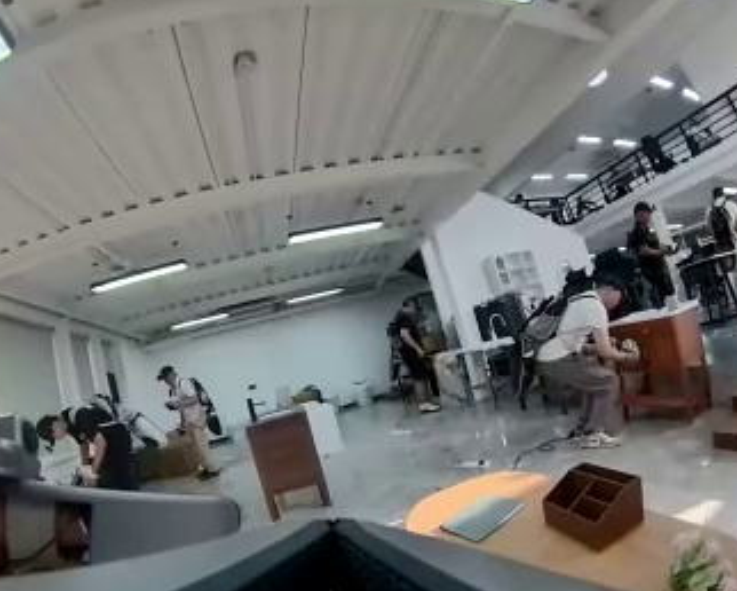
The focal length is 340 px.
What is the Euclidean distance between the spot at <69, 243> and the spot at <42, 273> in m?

0.95 m.

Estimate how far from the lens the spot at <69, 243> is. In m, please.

2.57 m.

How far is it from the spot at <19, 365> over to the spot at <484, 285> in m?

6.21 m.

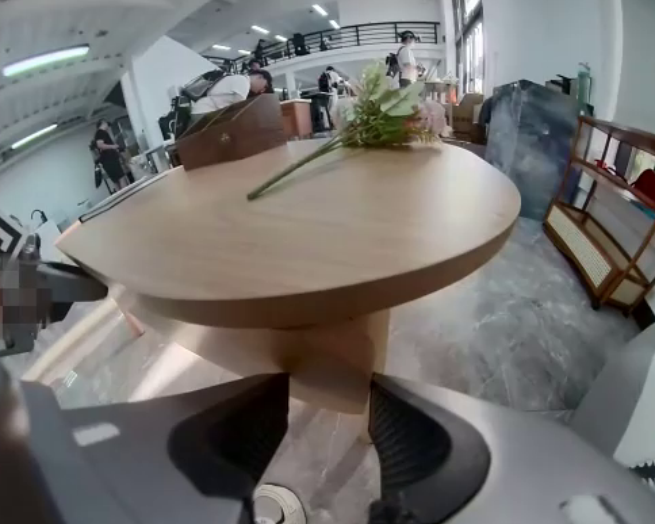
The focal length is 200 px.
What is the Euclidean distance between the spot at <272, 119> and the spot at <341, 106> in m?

0.18 m.

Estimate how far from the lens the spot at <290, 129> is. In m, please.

1.96 m.

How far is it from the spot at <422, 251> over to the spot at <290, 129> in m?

2.39 m.

